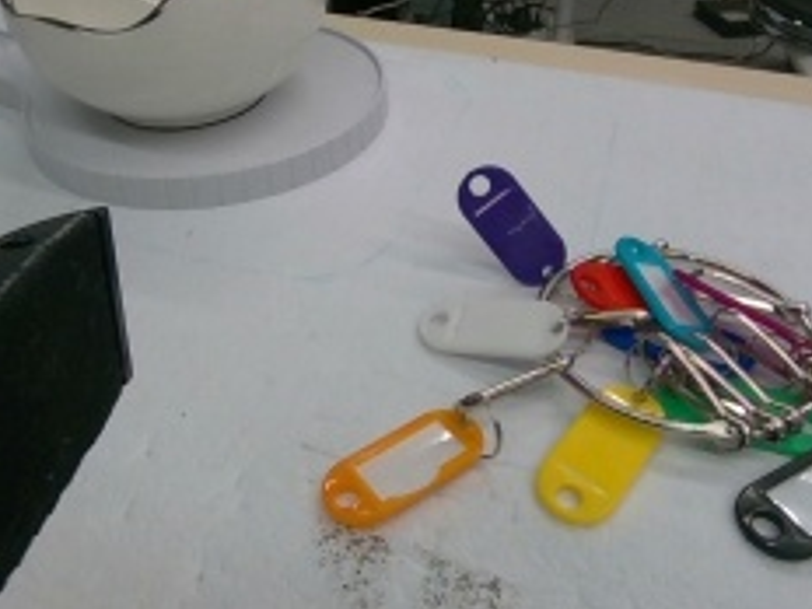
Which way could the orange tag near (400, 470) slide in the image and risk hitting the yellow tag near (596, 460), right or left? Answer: right
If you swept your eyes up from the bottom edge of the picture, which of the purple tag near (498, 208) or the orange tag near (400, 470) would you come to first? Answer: the orange tag
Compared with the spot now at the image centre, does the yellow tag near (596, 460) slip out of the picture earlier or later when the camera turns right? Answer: later
